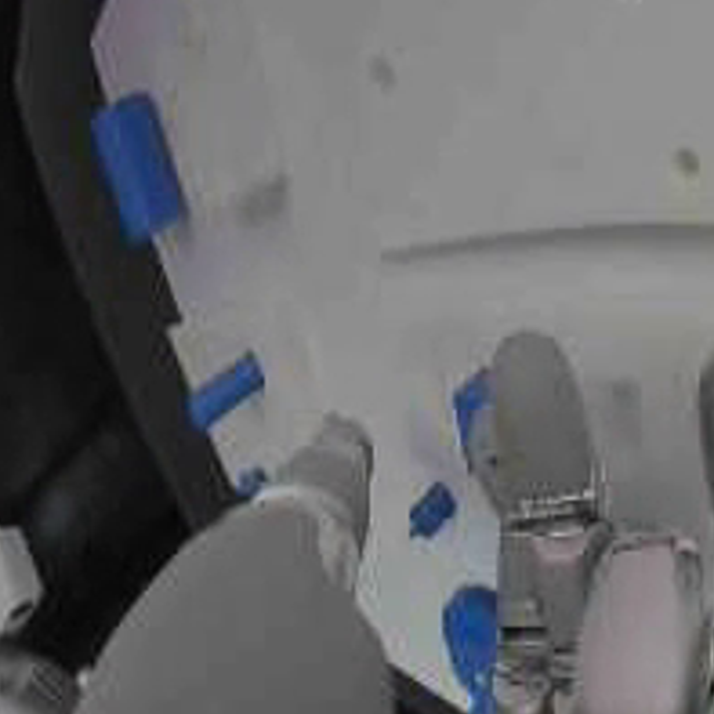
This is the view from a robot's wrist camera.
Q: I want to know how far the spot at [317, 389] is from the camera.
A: 22.2 centimetres
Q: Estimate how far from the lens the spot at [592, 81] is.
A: 9.4 centimetres
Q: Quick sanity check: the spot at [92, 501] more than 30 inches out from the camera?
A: Yes
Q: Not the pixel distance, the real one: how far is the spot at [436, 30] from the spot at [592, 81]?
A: 4.2 centimetres
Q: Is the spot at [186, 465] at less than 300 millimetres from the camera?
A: No
